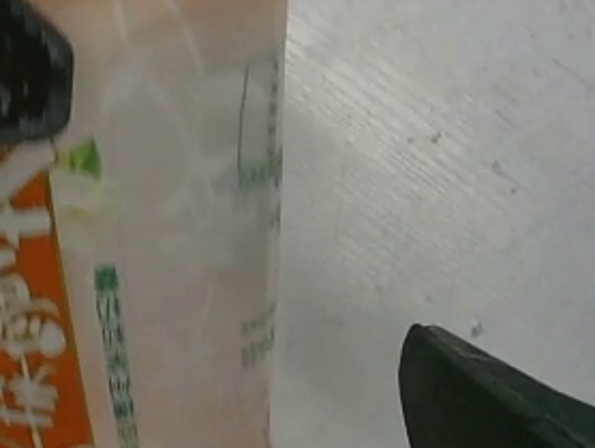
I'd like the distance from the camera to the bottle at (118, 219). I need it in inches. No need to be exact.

4in

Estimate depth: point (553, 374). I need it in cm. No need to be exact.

32cm

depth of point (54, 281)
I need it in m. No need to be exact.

0.11m

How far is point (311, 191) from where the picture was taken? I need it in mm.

323mm

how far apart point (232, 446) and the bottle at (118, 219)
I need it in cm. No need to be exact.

6cm

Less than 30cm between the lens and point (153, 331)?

Yes

